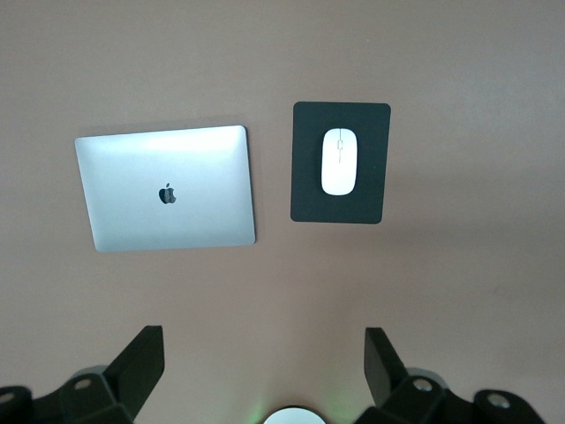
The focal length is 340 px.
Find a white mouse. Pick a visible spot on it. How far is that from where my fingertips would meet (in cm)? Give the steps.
Where the fingertips would meet: pixel (263, 345), depth ≈ 16.4 cm
White mouse: pixel (340, 140), depth ≈ 57.2 cm
Forward = object depth − fingertip depth = 57.2 − 16.4 = 40.8 cm
Right of the fingertips ≈ 10.2 cm
Down from the fingertips ≈ -18.8 cm
Straight-line distance = √(forward² + right² + down²) = √(40.8² + 10.2² + (-18.8)²) = 46.1 cm
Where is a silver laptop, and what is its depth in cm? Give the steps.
Location: (163, 189)
Edges: (86, 197), (250, 184)
Size in the image = √((250 − 86)² + (197 − 184)²) = 165 px
Real size ≈ 30.4 cm
Distance = focal length × real size ÷ size in the image = 340 × 30.4 ÷ 165 = 62.6 cm
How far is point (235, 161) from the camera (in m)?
0.60
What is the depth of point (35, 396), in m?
0.73
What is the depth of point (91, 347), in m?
0.70
